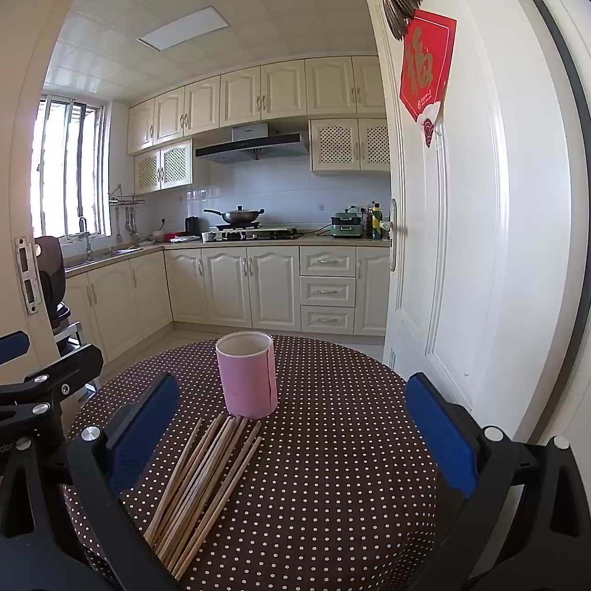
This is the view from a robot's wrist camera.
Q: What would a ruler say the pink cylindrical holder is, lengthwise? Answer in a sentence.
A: The maximum extent of the pink cylindrical holder is roughly 13.0 centimetres.
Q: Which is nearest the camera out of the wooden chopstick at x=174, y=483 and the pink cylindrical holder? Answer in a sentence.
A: In the comparison between the wooden chopstick at x=174, y=483 and the pink cylindrical holder, the closer to the camera is the wooden chopstick.
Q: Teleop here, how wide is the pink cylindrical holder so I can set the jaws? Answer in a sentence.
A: Side to side, the width of the pink cylindrical holder is about 7.5 centimetres.
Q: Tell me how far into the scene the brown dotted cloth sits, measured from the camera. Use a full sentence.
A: The distance from the camera to the brown dotted cloth comes out to 23.3 centimetres.
